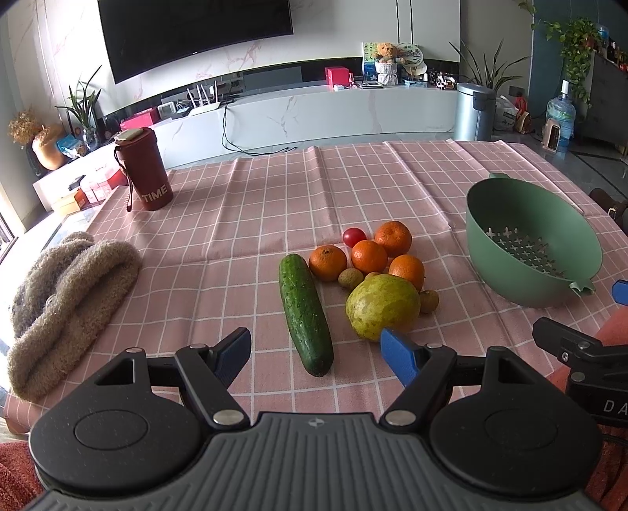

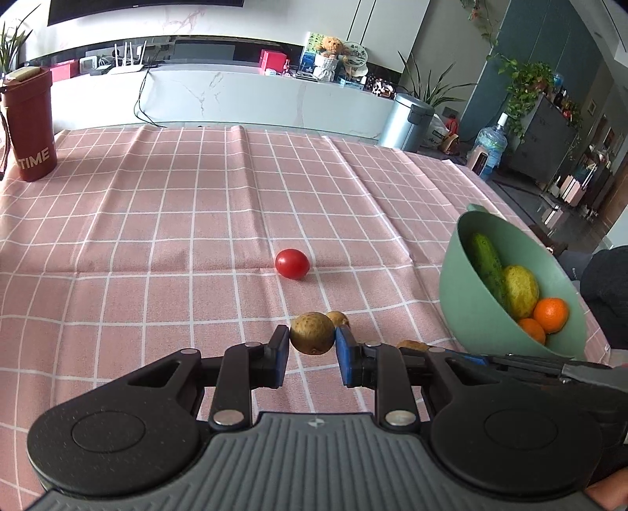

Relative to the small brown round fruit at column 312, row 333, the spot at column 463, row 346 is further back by 4.3 inches.
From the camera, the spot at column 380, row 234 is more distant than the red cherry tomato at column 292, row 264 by 3.8 inches.
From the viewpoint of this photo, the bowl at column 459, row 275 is 8.9 inches away.
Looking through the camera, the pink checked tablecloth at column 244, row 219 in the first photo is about 17.6 inches away.
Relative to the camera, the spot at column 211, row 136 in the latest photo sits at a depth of 16.8 inches.
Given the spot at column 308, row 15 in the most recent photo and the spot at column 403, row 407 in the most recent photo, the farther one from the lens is the spot at column 308, row 15 in the most recent photo.
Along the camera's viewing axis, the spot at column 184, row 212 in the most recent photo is 11.3 inches out.
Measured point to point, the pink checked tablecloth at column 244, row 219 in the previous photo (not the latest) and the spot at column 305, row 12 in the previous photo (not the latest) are 66.6 inches apart.
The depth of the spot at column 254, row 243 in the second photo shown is 10.9 inches.
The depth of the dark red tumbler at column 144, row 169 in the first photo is 17.9 inches.
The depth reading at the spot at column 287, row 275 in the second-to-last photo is 12.1 inches.
